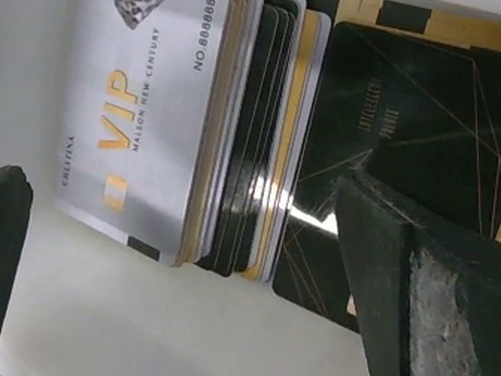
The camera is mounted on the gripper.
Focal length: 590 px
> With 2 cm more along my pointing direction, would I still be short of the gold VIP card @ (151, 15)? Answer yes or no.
yes
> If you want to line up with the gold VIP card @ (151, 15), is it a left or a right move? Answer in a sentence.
With the gripper as reference, the gold VIP card @ (151, 15) sits to the left.
